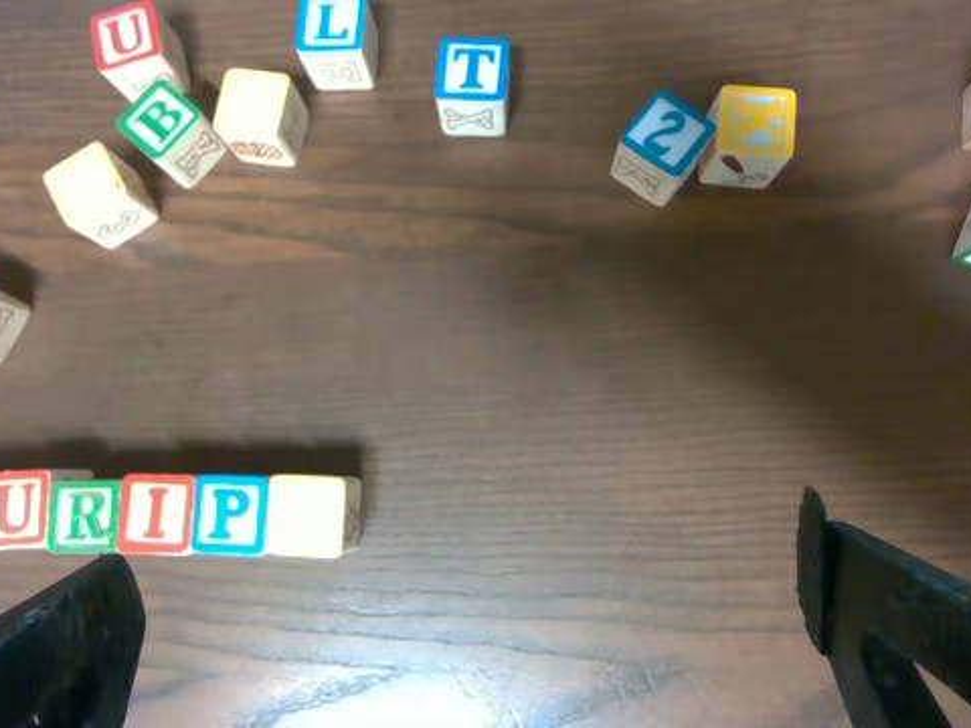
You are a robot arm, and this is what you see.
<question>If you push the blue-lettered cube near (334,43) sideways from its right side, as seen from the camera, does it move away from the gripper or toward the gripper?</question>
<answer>Away from the gripper</answer>
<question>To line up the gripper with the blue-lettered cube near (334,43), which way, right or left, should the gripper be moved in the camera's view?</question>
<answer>Left</answer>
